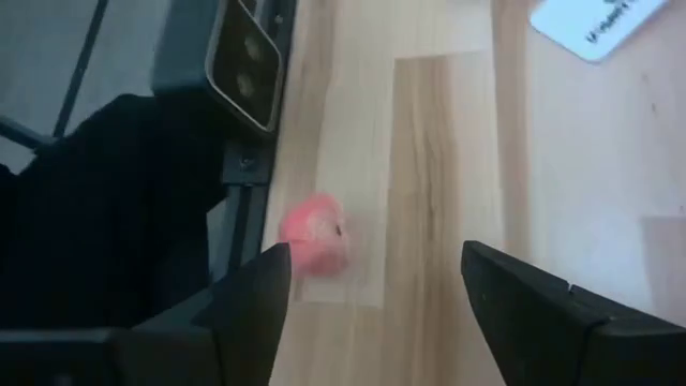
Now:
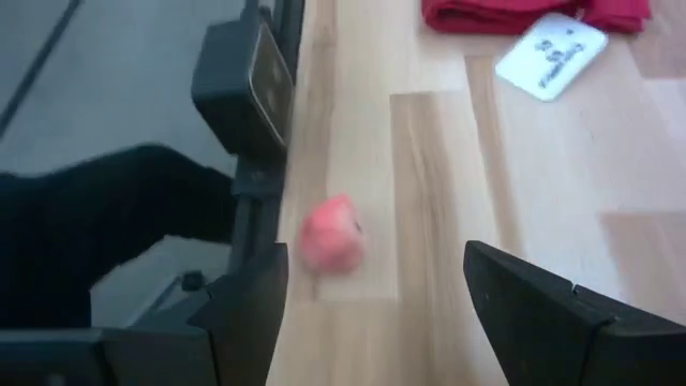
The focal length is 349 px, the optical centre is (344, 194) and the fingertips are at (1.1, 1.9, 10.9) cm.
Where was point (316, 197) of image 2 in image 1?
[305, 188]
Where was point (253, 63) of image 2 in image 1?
[212, 49]
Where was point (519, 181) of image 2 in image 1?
[540, 171]
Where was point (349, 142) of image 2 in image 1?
[344, 120]
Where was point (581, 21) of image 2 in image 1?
out of view
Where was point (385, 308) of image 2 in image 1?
[372, 312]
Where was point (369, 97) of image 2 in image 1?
[372, 62]
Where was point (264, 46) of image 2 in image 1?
[232, 21]
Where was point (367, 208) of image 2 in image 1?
[357, 200]
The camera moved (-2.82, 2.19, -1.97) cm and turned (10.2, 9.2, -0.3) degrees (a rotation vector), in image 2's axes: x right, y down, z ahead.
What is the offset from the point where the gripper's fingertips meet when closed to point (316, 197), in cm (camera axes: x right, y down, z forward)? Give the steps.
Match in image 1: (305, 188)
Lens distortion: small
Corrected for the turn = (305, 188) rotated by (-10.2, -9.2, 0.3) degrees = (246, 251)
Disparity in x = 246 − 316 = -70 px
Pixels from centre = 246 − 344 = -98 px
Depth = (focal length × move right − pixels from centre × move ahead) / disparity = (349 × (-2.82) − (-98) × (-1.97)) / (-70) = (-984.18 − 193.06) / (-70) = -1177.24 / (-70) = 16.8 cm
Right of the camera = (x − centre x) × depth / focal length = (316 − 344) × 16.8 / 349 = -1.3 cm
Down from the camera = (y − centre y) × depth / focal length = (197 − 194) × 16.8 / 349 = 0.1 cm
Offset = (right, down, depth) − fingertips = (-1.3, 0.1, 16.8) − (1.1, 1.9, 10.9) = (-2.4, -1.8, 5.9) cm
Between the fingers? no
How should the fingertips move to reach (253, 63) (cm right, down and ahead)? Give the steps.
Match in image 1: (212, 49)
Lens distortion: small
Corrected for the turn = (212, 49) rotated by (-10.2, -9.2, 0.3) degrees = (154, 109)
Disparity in x = 154 − 253 = -99 px
Pixels from centre = 154 − 344 = -190 px
Depth = (focal length × move right − pixels from centre × move ahead) / disparity = (349 × (-2.82) − (-190) × (-1.97)) / (-99) = (-984.18 − 374.3) / (-99) = -1358.48 / (-99) = 13.7 cm
Right of the camera = (x − centre x) × depth / focal length = (253 − 344) × 13.7 / 349 = -3.6 cm
Down from the camera = (y − centre y) × depth / focal length = (63 − 194) × 13.7 / 349 = -5.1 cm
Offset = (right, down, depth) − fingertips = (-3.6, -5.1, 13.7) − (1.1, 1.9, 10.9) = (-4.7, -7.0, 2.8) cm
Between the fingers? no
